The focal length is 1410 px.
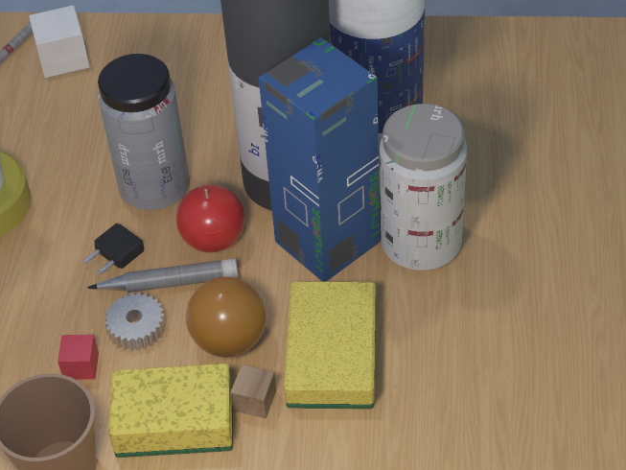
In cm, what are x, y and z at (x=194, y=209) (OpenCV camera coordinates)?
(-10.3, -2.2, 122.3)

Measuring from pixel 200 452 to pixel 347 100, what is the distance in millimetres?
302

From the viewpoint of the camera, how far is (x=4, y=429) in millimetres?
1075

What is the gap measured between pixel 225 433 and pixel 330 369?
0.328 feet

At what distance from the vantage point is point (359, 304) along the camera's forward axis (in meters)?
1.178

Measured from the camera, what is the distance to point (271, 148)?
116.2 centimetres

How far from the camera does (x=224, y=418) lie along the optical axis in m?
1.103

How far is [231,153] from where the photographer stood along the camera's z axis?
1.337m

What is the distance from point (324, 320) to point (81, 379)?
0.687ft

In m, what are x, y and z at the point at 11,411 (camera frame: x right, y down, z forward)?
(-0.232, 0.135, 1.084)

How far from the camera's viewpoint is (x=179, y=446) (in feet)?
3.664

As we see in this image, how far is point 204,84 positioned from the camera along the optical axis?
4.592ft

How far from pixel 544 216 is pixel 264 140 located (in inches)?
10.34

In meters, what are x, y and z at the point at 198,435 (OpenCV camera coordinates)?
(-0.089, 0.157, 1.106)

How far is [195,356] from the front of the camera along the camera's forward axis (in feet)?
3.896

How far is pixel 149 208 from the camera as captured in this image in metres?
1.286
